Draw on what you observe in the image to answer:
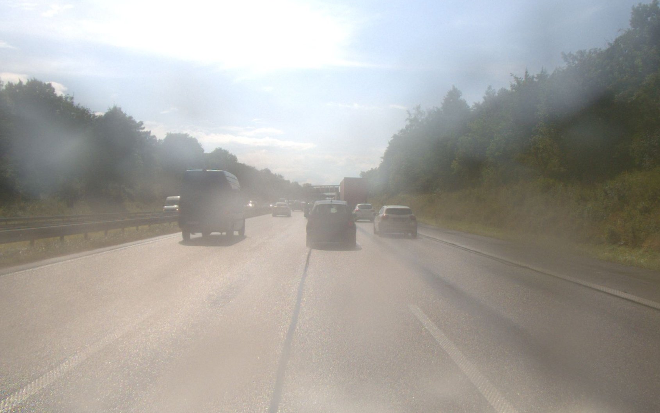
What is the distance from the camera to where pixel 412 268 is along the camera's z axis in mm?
14445

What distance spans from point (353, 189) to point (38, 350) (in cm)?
6162

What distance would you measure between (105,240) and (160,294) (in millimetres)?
11922

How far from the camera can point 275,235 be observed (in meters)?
28.7

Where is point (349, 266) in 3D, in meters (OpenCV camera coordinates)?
(0.46, 1.36, 15.14)

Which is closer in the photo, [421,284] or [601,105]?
[421,284]

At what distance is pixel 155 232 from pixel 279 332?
21.8 metres

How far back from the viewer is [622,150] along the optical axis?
103ft

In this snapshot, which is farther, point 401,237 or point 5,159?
point 5,159

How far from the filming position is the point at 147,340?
688cm

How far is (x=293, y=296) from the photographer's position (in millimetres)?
10204

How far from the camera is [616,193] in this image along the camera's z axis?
91.3 feet

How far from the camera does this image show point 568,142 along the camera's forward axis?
118 feet

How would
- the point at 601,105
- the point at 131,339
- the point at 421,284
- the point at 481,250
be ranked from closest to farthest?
the point at 131,339, the point at 421,284, the point at 481,250, the point at 601,105

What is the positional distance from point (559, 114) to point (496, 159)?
2554 cm

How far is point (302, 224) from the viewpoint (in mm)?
20902

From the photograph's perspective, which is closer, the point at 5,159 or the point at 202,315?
the point at 202,315

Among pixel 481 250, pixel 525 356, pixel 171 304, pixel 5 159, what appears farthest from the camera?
pixel 5 159

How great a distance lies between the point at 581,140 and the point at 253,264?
27.9 meters

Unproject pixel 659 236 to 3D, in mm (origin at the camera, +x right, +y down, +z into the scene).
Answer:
(11383, 989, 21677)

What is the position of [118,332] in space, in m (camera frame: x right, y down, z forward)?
(-2.43, 1.38, 7.28)

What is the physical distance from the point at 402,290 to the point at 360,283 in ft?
4.02

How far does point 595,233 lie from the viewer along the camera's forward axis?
26258 mm
